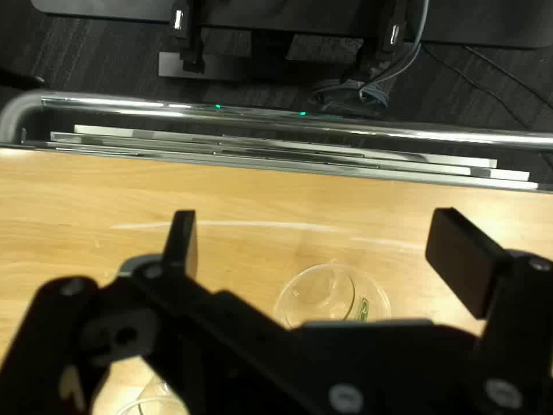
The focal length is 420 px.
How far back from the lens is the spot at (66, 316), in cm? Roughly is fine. ~9 centimeters
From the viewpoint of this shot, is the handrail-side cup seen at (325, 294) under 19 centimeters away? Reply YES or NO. NO
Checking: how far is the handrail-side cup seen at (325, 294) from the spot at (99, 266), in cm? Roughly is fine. ~24 centimeters
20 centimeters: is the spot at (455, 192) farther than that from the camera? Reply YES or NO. YES
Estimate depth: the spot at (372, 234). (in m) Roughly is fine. ~0.45 meters
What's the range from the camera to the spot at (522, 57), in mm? ~1236 millimeters
